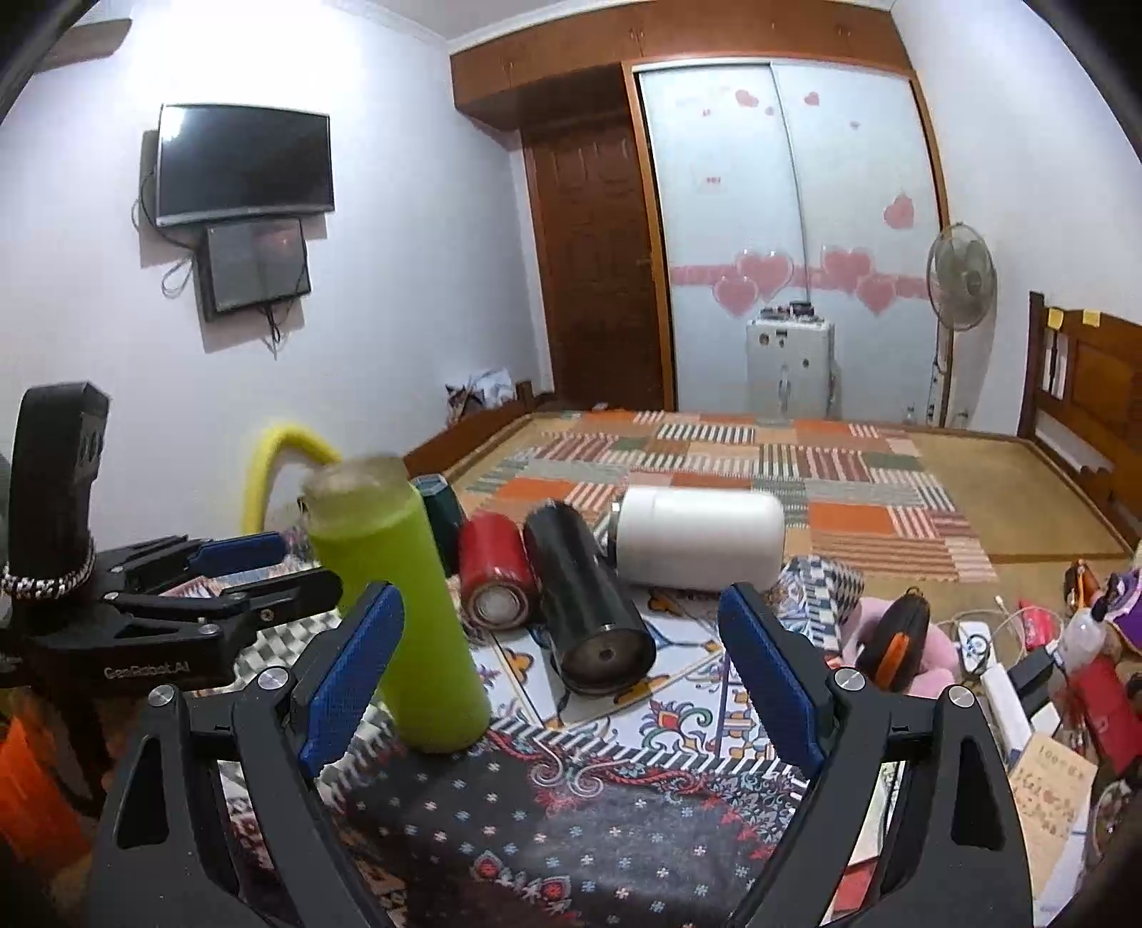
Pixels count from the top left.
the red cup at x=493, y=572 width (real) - 0.057 m
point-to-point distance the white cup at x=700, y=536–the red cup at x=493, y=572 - 0.158 m
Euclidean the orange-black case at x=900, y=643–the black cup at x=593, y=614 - 0.324 m
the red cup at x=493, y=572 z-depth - 0.326 m
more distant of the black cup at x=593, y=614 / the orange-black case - The orange-black case
